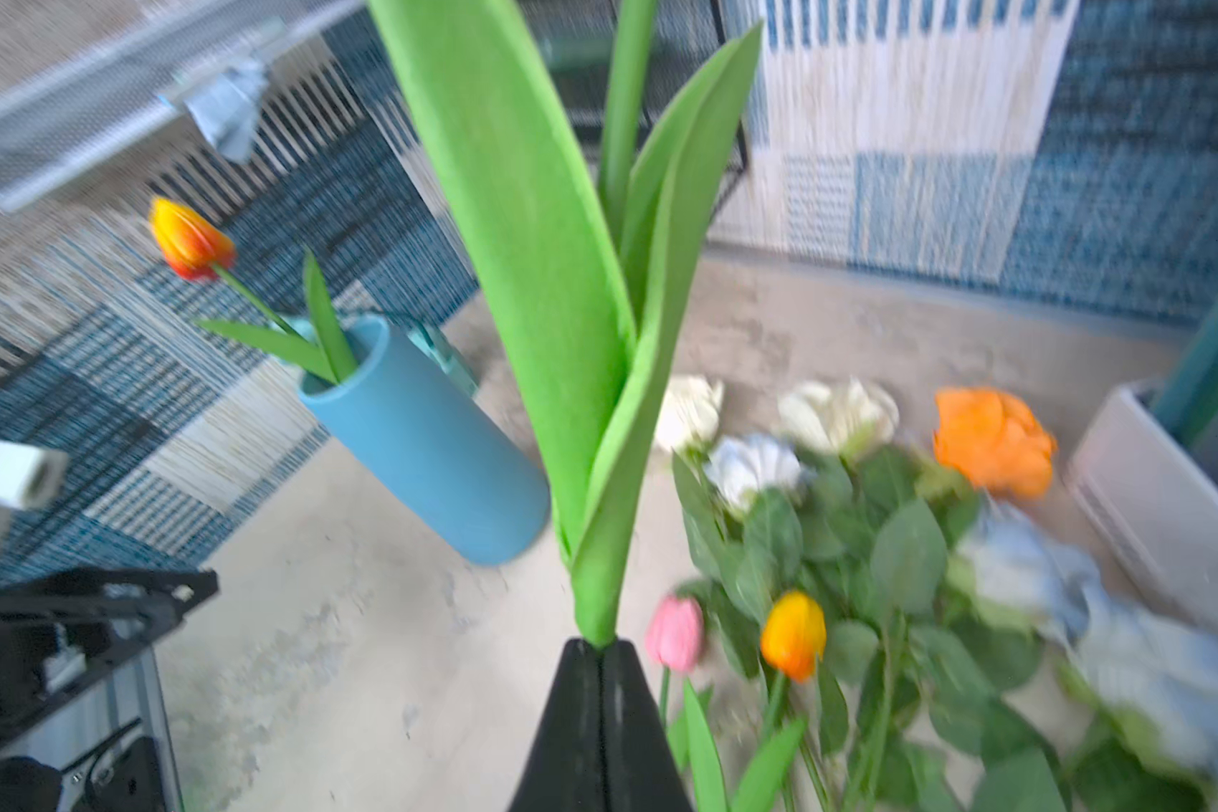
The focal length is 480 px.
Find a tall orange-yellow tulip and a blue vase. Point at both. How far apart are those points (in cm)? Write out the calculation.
Tall orange-yellow tulip: pixel (198, 249), depth ≈ 27.9 cm
Blue vase: pixel (413, 428), depth ≈ 32.7 cm
Gap across the image ≈ 14.5 cm
Depth gap = 32.7 - 27.9 = 4.8 cm
Distance = √(gap across the image² + depth gap²) = √(14.5² + 4.8²) = 15.3 cm
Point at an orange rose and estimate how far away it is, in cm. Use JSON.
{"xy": [996, 443], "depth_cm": 30.8}
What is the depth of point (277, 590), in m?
0.518
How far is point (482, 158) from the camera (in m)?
0.061
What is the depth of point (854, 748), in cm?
27.3
